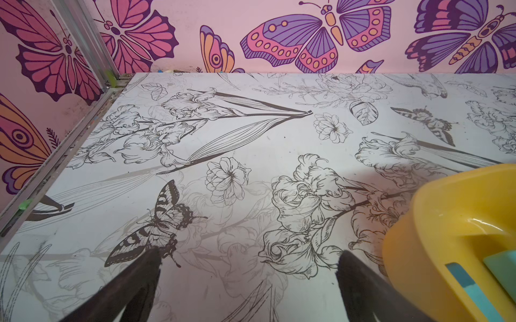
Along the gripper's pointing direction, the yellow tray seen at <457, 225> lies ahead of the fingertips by 71 mm.
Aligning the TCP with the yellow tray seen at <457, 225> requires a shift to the right.
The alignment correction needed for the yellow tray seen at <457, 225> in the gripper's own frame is 206 mm to the right and 50 mm down.
